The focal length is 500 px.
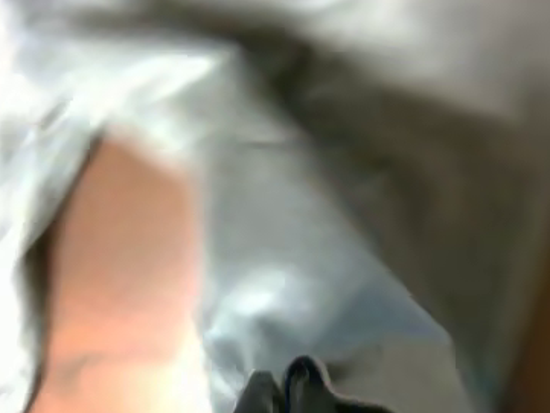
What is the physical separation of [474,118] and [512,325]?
93 millimetres

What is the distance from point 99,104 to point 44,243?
94mm

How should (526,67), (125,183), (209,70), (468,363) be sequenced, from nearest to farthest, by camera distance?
(526,67) < (468,363) < (209,70) < (125,183)

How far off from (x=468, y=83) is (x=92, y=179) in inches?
7.92

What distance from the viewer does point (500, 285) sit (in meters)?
0.215

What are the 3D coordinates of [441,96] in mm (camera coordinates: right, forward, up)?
(72, 214, 47)

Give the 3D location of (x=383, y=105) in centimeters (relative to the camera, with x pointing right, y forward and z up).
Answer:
(4.8, 22.2, 4.5)

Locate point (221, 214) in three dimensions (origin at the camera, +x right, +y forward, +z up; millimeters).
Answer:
(-25, 237, -4)

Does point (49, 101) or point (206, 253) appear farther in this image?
point (49, 101)

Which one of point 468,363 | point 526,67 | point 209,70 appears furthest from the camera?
point 209,70

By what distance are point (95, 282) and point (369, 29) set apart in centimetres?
20.3

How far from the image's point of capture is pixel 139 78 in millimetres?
256

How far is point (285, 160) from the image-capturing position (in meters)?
0.227

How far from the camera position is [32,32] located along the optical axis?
278 mm

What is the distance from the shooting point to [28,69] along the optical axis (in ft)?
0.918

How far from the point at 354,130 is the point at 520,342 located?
120 mm

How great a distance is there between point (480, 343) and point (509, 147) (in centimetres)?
8.9

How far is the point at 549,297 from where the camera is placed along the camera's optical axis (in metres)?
0.209

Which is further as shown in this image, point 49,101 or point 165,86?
point 49,101

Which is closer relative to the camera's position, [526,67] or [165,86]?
[526,67]

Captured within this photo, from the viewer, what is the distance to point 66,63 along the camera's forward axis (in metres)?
0.269

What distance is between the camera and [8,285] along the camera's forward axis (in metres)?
0.299

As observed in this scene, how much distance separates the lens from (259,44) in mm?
238
